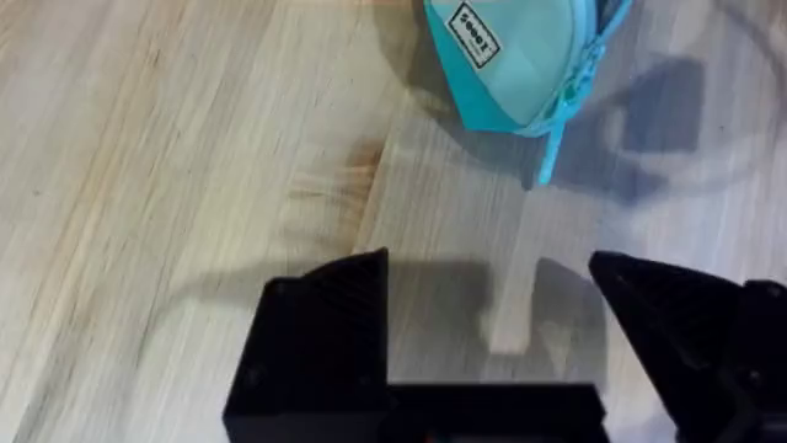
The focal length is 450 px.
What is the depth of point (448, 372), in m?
0.25
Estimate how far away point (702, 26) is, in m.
0.30
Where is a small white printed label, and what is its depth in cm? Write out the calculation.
Position in the image: (474, 36)
Opposite edges: (460, 43), (485, 25)
Span in pixels = √((485 - 460)² + (43 - 25)²) = 31 px
Actual span ≈ 1.6 cm
Distance from the camera = focal length · actual span / span in pixels = 450 · 1.6 / 31 = 23.2 cm
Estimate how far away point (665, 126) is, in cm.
28.7
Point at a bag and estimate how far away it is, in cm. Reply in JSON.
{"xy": [520, 47], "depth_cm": 22.7}
